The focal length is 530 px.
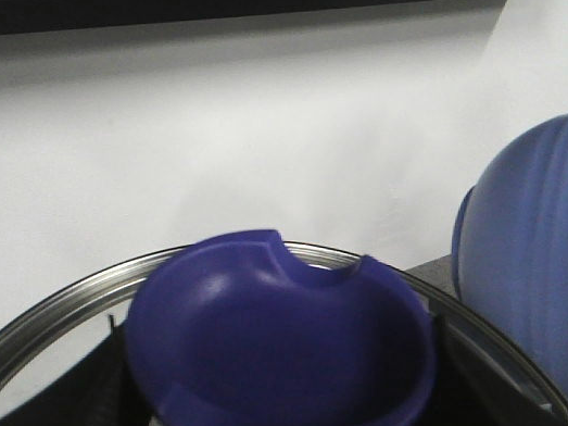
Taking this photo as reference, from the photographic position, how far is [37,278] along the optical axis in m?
0.386

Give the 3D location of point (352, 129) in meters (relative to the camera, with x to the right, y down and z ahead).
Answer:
(0.060, -0.073, 0.465)

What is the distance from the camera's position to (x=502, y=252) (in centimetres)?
22.2

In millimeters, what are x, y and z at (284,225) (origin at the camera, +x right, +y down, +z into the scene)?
(0, 11, 480)

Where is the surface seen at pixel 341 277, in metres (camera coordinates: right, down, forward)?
(0.012, 0.013, 0.112)

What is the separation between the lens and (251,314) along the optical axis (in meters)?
0.107

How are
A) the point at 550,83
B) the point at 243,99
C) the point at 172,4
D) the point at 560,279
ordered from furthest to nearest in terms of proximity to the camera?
the point at 550,83 → the point at 243,99 → the point at 172,4 → the point at 560,279

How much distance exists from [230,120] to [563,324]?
0.883 ft

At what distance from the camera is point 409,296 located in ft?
0.342

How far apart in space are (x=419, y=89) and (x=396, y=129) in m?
0.041

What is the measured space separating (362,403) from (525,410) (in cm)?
2.7

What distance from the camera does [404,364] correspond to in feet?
0.314

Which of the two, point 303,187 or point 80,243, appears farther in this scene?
point 303,187

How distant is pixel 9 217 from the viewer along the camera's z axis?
35.3 centimetres

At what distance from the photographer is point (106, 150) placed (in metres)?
0.364

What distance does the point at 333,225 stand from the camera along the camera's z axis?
0.511m

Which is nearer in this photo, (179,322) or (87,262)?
(179,322)

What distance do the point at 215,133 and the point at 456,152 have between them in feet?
0.893

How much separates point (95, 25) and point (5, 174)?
0.125 meters

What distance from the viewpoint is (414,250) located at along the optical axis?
591mm

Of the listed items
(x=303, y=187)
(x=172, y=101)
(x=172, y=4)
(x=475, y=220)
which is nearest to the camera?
(x=475, y=220)

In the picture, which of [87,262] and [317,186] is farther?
[317,186]
